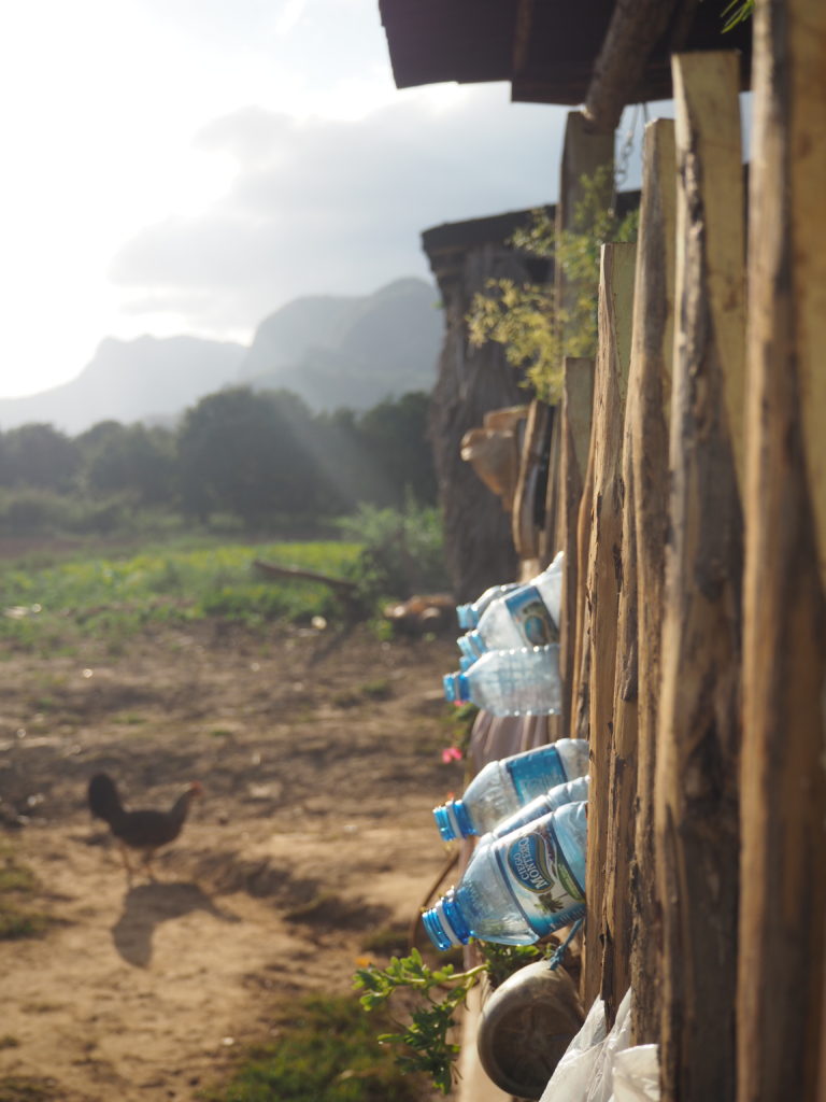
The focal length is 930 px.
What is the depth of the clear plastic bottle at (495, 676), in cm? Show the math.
Edges: (443, 686), (560, 679)
Actual size ≈ 35.5 cm
Size in pixels = sqrt((560 - 443)^2 + (686 - 679)^2) = 117 px
Depth = focal length * actual size / size in pixels = 930 * 35.5 / 117 = 282.2 cm
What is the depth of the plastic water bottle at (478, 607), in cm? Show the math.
Edges: (463, 631), (512, 582)
Actual size ≈ 23.6 cm
Size in pixels = sqrt((512 - 463)^2 + (631 - 582)^2) = 69 px
Depth = focal length * actual size / size in pixels = 930 * 23.6 / 69 = 318.1 cm
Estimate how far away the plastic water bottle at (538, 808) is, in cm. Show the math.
Edges: (489, 833), (589, 788)
Actual size ≈ 24.6 cm
Size in pixels = sqrt((589 - 489)^2 + (833 - 788)^2) = 110 px
Depth = focal length * actual size / size in pixels = 930 * 24.6 / 110 = 208.0 cm
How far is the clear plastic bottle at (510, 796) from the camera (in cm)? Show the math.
Edges: (438, 828), (586, 741)
Actual size ≈ 43.9 cm
Size in pixels = sqrt((586 - 438)^2 + (828 - 741)^2) = 172 px
Depth = focal length * actual size / size in pixels = 930 * 43.9 / 172 = 237.4 cm
